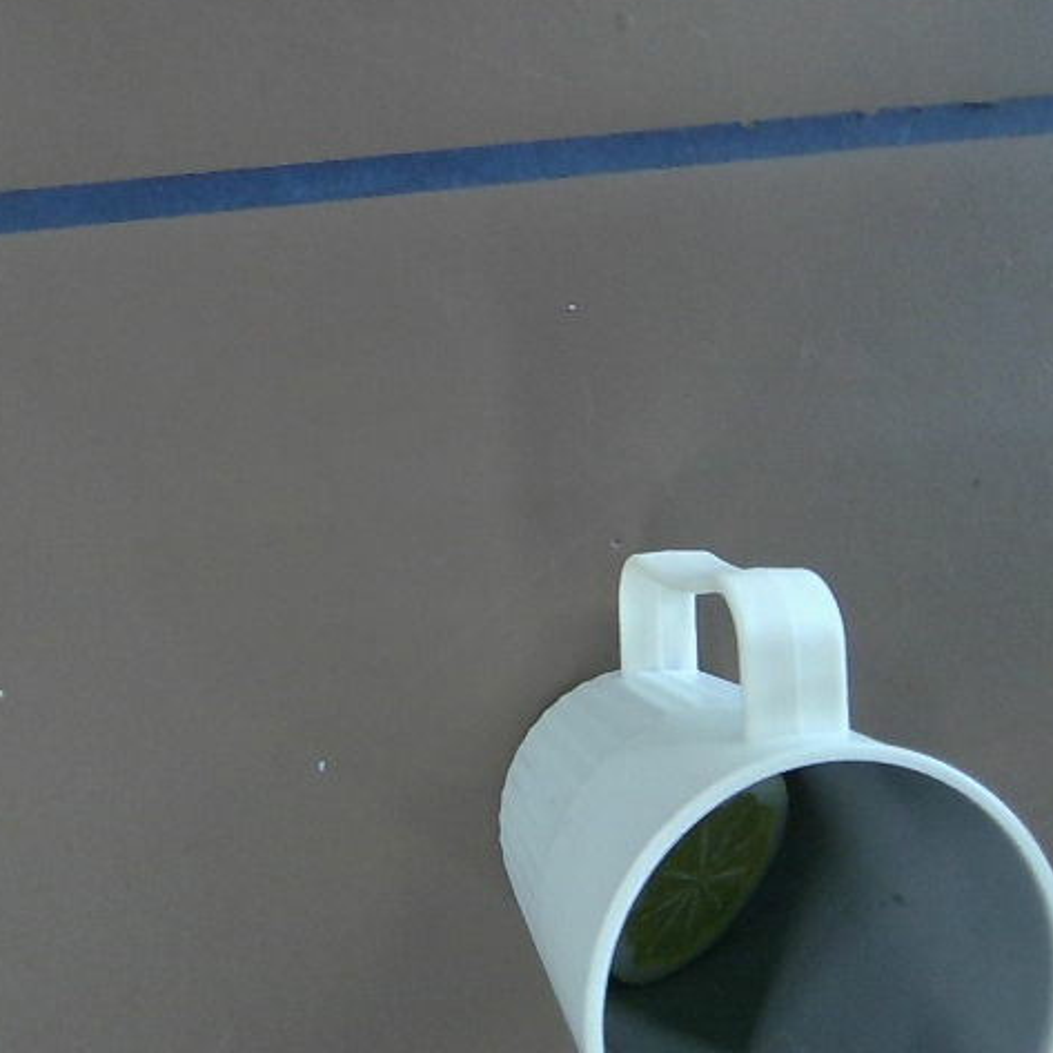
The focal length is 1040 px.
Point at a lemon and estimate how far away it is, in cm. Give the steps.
Pixel: (706, 880)
Edge pixels: (626, 982), (783, 780)
Span in pixels = √((783 − 626)² + (982 − 780)²) = 256 px
Physical span ≈ 6.0 cm
Distance from the camera = focal length × physical span ÷ span in pixels = 1040 × 6.0 ÷ 256 = 24.4 cm
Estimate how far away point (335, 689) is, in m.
0.252
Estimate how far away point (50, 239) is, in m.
0.243
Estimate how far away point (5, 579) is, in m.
0.244
